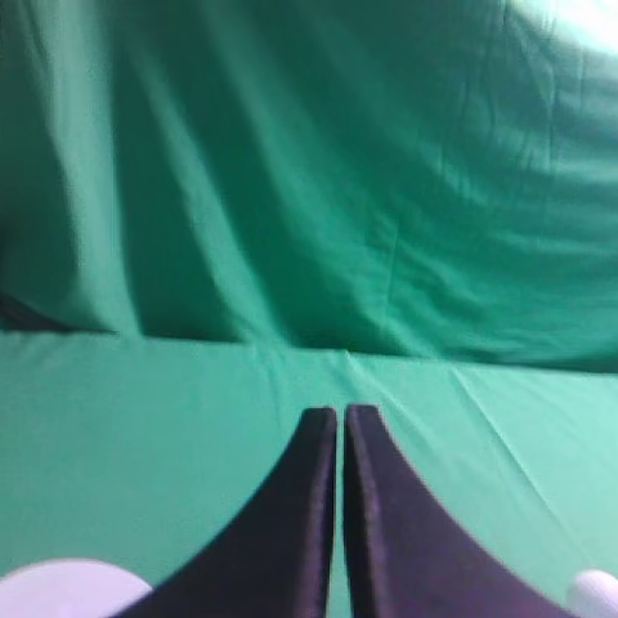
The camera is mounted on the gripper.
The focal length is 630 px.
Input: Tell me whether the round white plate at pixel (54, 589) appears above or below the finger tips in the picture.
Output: below
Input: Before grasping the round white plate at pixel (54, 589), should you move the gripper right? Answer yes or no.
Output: no
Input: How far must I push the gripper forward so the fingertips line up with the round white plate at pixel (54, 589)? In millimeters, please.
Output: 177
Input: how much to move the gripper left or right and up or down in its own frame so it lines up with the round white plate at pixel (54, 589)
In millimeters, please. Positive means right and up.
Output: -163, -220
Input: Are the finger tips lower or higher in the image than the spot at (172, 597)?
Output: higher
